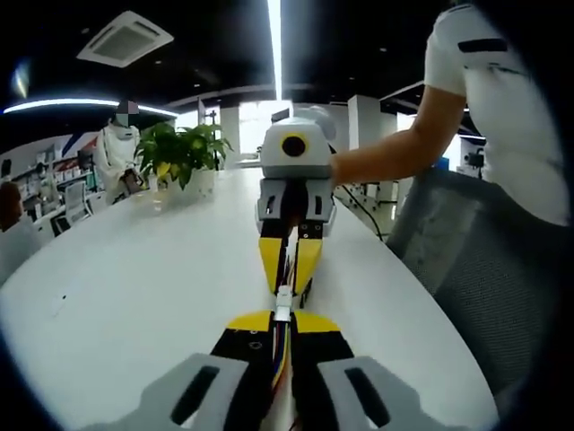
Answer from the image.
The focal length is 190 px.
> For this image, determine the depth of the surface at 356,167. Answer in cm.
Roughly 29.3cm.
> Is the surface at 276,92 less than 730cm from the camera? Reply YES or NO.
YES.
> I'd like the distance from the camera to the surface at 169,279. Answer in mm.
Roughly 239mm.
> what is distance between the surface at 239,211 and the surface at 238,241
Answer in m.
Roughly 0.187m.
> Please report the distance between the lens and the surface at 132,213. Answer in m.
Roughly 0.586m.
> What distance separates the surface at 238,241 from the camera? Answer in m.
Roughly 0.360m.
